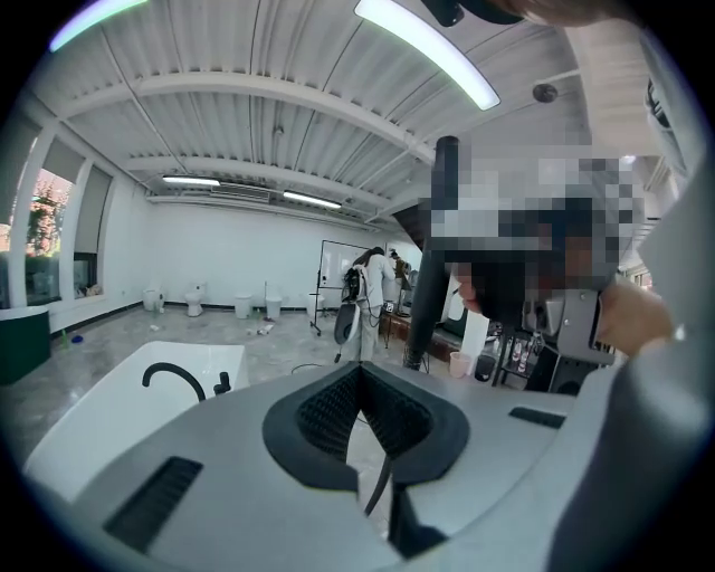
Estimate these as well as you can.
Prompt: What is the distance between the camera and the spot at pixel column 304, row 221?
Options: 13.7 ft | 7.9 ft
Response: 13.7 ft

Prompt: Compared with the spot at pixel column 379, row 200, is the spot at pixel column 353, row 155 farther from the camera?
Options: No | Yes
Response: No

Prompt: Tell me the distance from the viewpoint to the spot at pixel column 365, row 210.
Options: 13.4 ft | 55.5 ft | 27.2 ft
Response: 13.4 ft

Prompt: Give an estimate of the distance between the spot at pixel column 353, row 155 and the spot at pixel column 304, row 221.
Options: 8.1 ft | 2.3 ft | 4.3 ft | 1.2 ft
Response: 8.1 ft

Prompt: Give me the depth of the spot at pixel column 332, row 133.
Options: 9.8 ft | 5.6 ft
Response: 5.6 ft

